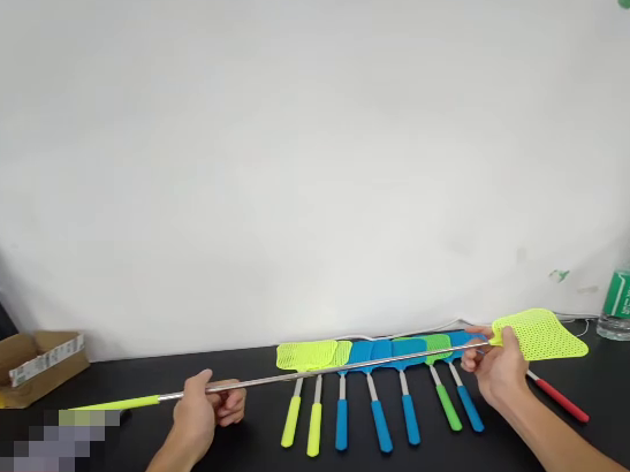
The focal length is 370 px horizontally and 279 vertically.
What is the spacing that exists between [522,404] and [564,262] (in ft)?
1.428

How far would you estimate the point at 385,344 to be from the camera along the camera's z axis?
0.605m

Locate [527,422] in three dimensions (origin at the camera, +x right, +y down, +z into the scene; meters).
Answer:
(0.221, 0.256, 0.314)

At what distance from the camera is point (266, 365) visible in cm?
59.2

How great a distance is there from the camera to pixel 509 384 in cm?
35.5

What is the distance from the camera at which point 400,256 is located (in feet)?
2.110

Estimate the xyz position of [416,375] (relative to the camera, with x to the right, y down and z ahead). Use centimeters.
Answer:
(15.1, 27.7, 49.9)

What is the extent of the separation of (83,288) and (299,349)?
0.375 meters

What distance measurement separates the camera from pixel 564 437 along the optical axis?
282 mm

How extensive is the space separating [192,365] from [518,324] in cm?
54.1

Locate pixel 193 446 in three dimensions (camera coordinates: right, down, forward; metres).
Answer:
(-0.125, 0.286, 0.359)

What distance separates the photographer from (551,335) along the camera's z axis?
0.415 meters

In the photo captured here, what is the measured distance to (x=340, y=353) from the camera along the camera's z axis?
0.596 m

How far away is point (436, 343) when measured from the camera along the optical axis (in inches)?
22.97

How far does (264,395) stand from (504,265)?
508 mm

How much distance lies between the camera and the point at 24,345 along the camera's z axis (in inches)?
26.22
